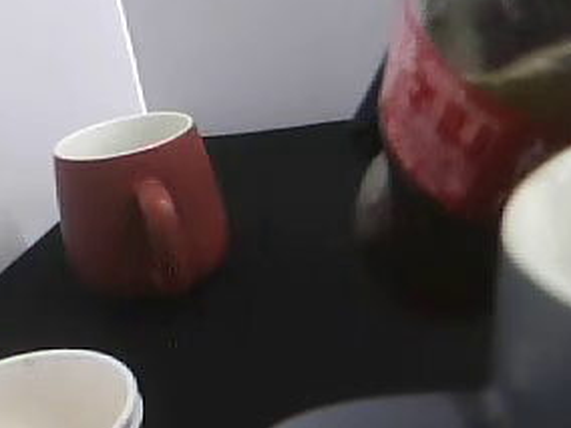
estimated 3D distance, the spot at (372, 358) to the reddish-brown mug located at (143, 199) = 6 in
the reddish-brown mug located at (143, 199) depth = 20 in
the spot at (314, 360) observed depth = 17 in
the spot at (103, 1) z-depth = 30 in
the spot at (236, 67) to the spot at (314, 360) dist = 16 in
